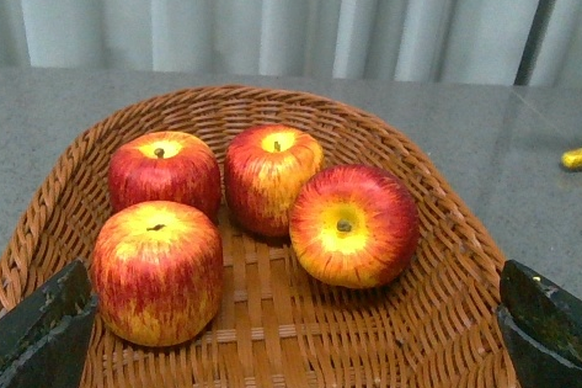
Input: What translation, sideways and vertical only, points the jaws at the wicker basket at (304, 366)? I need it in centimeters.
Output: In the plane perpendicular to the gripper's axis, the tool must move to align with the wicker basket by 2.3 centimetres right and 14.5 centimetres down.
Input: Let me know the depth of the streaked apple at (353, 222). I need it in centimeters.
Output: The distance between the lens and the streaked apple at (353, 222) is 26.0 centimetres.
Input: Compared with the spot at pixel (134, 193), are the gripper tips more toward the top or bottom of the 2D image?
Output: The gripper tips are closer to the bottom edge than the spot at pixel (134, 193).
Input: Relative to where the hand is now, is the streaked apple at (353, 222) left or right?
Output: For alignment with the streaked apple at (353, 222), the direction of travel is right.
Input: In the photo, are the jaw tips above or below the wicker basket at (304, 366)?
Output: In the photo, the jaw tips are above the wicker basket at (304, 366).
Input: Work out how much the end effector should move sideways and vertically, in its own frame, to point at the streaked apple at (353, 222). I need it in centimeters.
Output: In the gripper frame, pointing the fingers straight at the streaked apple at (353, 222) calls for a shift of 5.0 centimetres right and 8.7 centimetres down.
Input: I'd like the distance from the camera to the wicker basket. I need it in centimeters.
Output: The distance between the camera and the wicker basket comes out to 25.0 centimetres.
